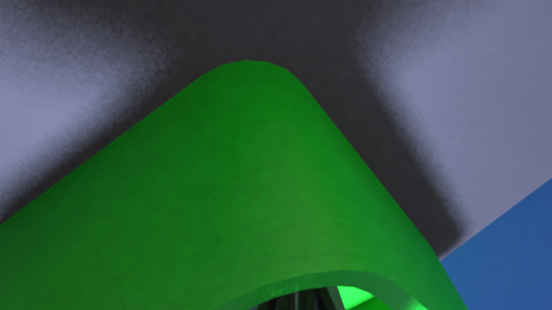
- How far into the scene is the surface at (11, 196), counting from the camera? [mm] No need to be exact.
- Roughly 103 millimetres.
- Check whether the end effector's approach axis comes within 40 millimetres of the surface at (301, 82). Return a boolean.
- False
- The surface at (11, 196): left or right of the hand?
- Left.
